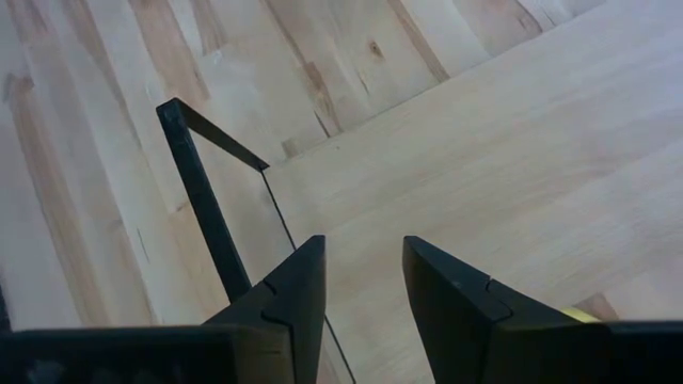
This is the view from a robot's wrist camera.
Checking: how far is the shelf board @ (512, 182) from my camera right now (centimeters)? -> Close to 27.2 centimeters.
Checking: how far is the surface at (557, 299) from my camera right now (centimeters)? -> Close to 25.5 centimeters.
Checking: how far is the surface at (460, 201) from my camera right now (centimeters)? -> Close to 27.5 centimeters.
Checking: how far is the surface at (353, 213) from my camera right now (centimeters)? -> Close to 28.2 centimeters.
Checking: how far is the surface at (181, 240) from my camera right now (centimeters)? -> Close to 34.0 centimeters.
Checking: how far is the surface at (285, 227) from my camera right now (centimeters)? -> Close to 28.8 centimeters.
